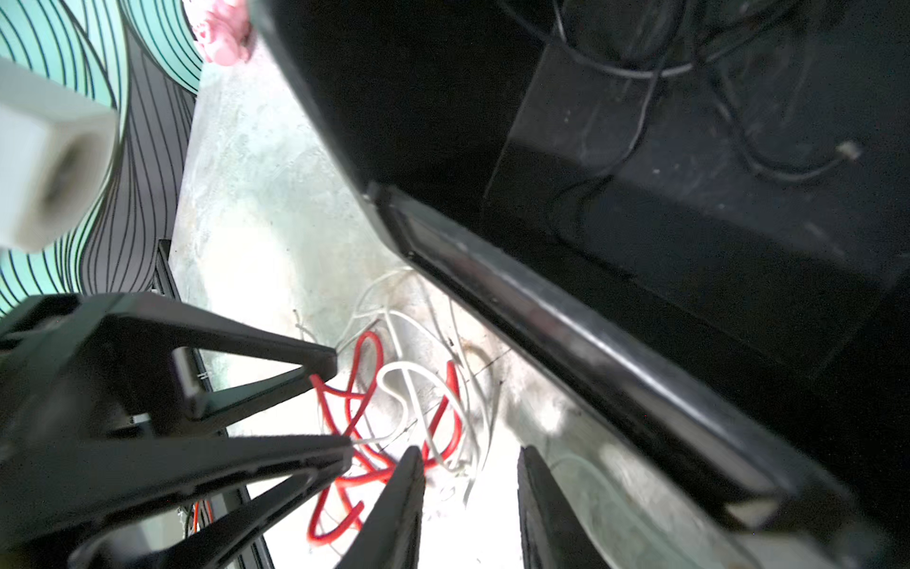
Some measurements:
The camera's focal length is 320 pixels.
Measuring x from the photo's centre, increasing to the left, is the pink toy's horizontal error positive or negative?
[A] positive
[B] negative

[A] positive

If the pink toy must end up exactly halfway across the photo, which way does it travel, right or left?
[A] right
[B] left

[A] right

